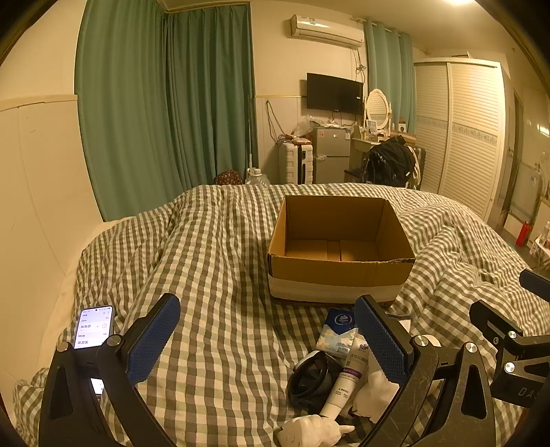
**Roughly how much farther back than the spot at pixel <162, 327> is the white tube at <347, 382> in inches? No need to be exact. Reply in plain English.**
Roughly 4 inches farther from the camera.

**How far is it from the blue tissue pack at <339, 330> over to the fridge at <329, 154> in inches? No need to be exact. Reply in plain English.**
My estimate is 81 inches.

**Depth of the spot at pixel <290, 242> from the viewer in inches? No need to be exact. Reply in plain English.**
19 inches or so.

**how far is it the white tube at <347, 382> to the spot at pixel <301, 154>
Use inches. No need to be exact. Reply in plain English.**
Looks like 78 inches.

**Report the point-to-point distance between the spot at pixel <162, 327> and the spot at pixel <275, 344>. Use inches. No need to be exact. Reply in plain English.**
I get 9 inches.

